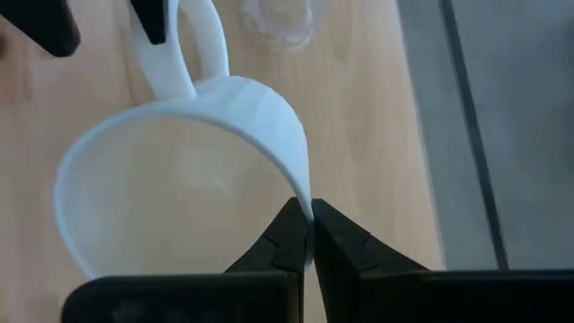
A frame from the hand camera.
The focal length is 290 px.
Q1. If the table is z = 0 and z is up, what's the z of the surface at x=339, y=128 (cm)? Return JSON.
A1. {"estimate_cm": 0.0}

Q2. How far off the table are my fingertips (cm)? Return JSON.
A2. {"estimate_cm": 13.2}

